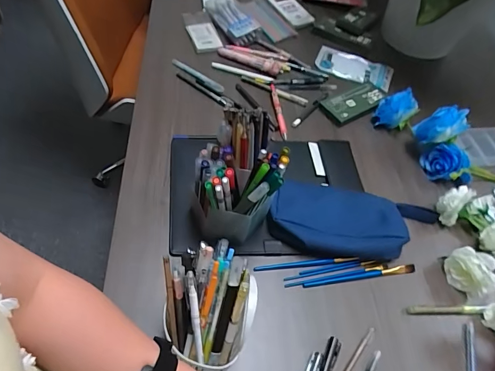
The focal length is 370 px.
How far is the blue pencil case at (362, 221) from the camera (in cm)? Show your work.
Edge pixels: (274, 195), (435, 222)
Physical span across the line of sight ≈ 25.7 cm
Span in pixels = sqrt((435 - 274)^2 + (222 - 195)^2) = 163 px
Depth = focal length * physical span / span in pixels = 370 * 25.7 / 163 = 58.3 cm
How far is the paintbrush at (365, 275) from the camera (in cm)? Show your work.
Edge pixels: (303, 283), (415, 267)
Physical span across the line of sight ≈ 16.9 cm
Span in pixels = sqrt((415 - 303)^2 + (283 - 267)^2) = 113 px
Depth = focal length * physical span / span in pixels = 370 * 16.9 / 113 = 55.3 cm
